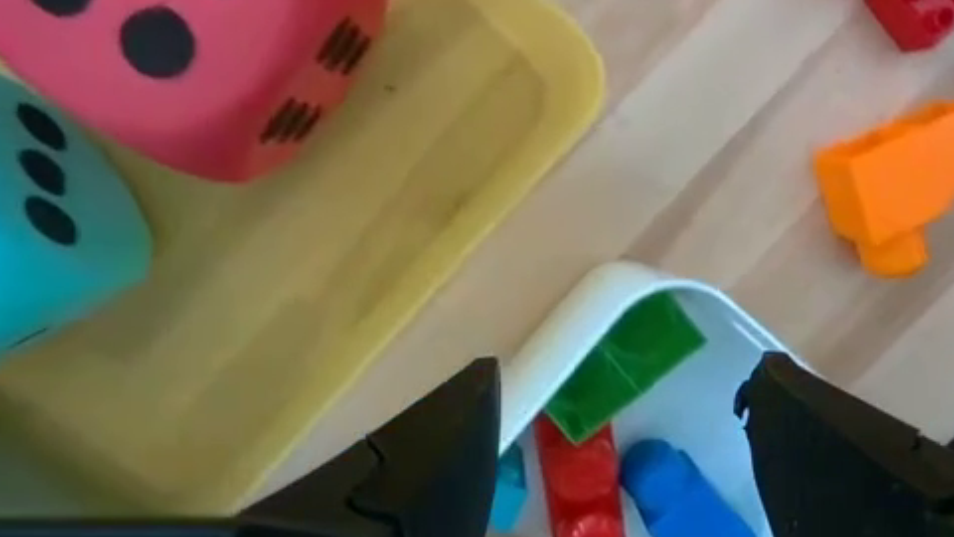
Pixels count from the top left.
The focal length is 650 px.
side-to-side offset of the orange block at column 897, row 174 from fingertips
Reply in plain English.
In the left-right direction, the orange block at column 897, row 174 is displaced from the claw by 117 mm to the right.
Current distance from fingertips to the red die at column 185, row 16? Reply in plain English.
The separation between the fingertips and the red die at column 185, row 16 measures 141 mm.
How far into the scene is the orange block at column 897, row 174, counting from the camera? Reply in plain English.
Seen from the camera, the orange block at column 897, row 174 lies at a depth of 246 mm.
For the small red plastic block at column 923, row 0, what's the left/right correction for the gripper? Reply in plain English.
Laterally, the small red plastic block at column 923, row 0 lies away from the gripper tips by 128 mm to the right.
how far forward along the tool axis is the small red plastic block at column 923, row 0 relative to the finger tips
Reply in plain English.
Projected onto the approach axis, the distance from the fingertips to the small red plastic block at column 923, row 0 comes to 171 mm.
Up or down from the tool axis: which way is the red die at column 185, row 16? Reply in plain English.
In the gripper frame, pointing straight at the red die at column 185, row 16 requires the gripper to move up.
